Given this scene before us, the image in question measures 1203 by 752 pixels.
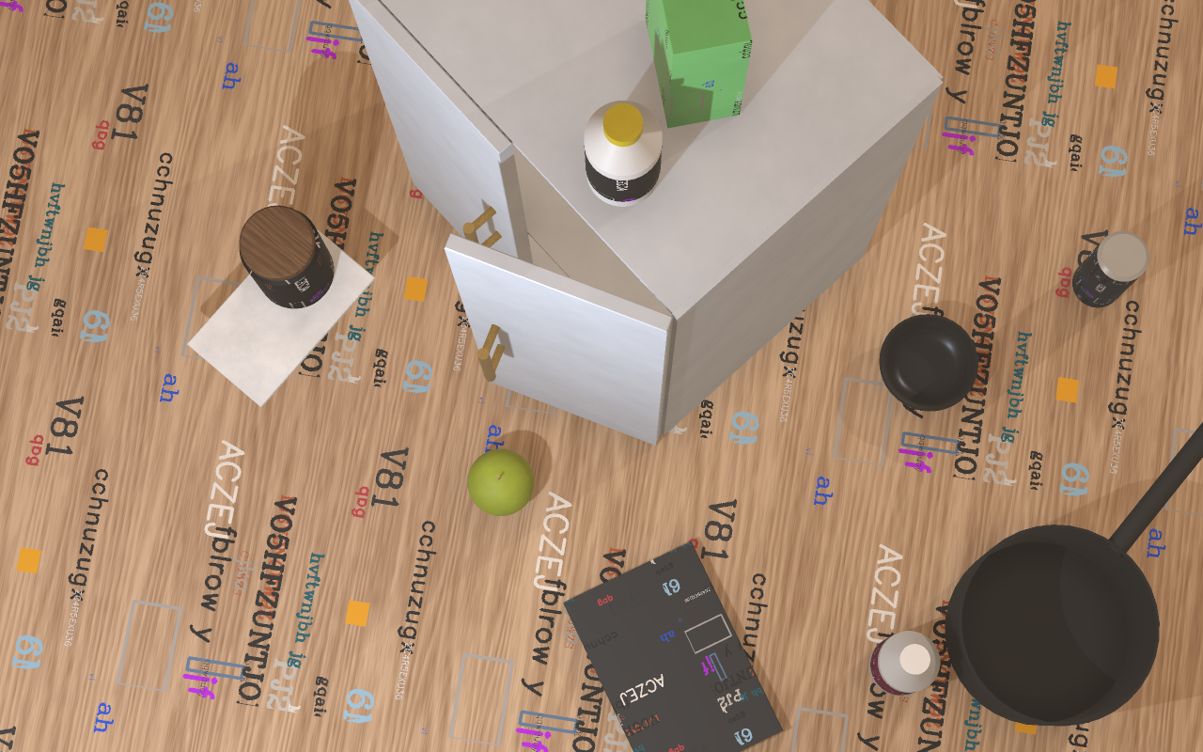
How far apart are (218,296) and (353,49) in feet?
1.027

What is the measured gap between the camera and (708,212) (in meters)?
1.741

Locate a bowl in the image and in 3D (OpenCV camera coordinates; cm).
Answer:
(929, 362), at (35.1, -1.5, 232.3)

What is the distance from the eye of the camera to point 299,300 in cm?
223.0

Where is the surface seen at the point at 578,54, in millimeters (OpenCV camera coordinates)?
(-19, -262, 1766)

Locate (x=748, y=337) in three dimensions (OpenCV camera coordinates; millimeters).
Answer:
(147, -38, 2173)

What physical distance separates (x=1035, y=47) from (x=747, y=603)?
692 millimetres

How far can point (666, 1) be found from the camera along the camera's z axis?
1584 mm

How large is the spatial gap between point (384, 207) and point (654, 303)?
454mm

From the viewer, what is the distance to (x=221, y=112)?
2.386 m

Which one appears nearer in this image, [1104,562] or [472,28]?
[472,28]

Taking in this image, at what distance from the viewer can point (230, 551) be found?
7.538 feet

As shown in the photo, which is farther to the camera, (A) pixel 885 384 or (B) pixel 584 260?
(A) pixel 885 384

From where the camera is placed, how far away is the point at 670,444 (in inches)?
91.10

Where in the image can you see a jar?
(286,257)

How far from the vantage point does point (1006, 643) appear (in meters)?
2.268

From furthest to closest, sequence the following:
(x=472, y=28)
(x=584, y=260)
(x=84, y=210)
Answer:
1. (x=84, y=210)
2. (x=584, y=260)
3. (x=472, y=28)

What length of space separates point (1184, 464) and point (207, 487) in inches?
39.90

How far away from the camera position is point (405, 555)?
229.5 cm
